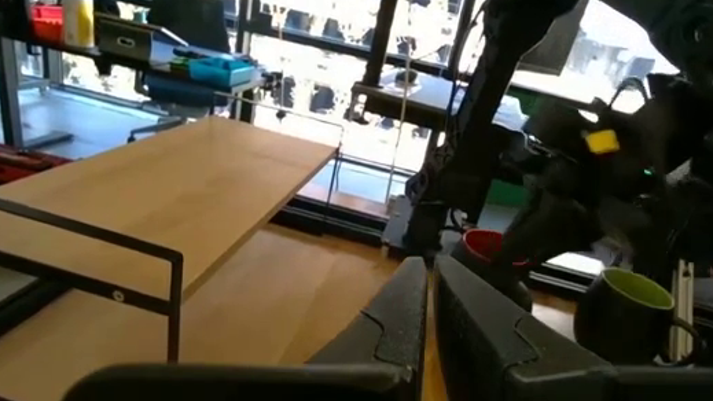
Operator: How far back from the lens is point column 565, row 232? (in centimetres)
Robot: 34.9 centimetres
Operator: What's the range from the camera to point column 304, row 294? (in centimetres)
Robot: 56.9 centimetres
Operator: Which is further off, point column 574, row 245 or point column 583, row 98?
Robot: point column 583, row 98
